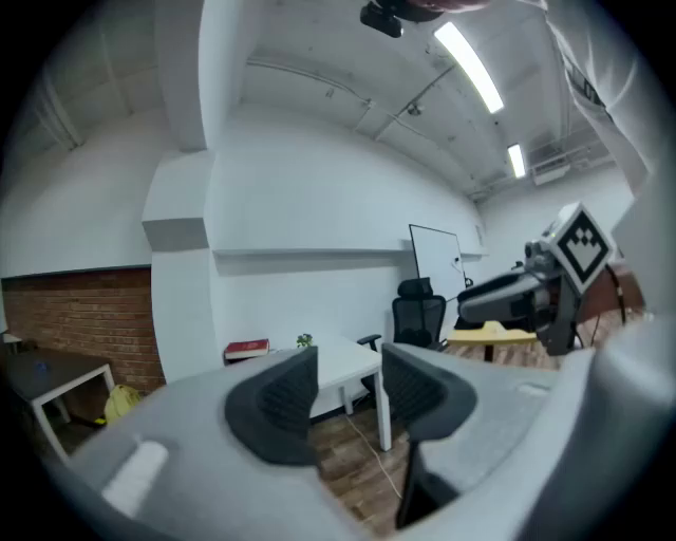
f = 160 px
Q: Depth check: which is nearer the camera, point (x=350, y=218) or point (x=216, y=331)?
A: point (x=216, y=331)
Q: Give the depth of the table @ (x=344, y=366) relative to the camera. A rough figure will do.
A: 0.7 m
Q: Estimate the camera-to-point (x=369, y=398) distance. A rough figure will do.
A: 1.2 m
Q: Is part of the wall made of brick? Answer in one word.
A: Yes
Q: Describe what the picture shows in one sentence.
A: A wide-angle view past dark gripper fingers shows a white-walled room with tables, a black office chair, a whiteboard and a brick section of wall.
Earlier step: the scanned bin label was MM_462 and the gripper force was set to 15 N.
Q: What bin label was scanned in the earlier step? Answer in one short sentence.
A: The scanned bin label was MM_462.
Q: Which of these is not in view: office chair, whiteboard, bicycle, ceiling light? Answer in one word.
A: Bicycle
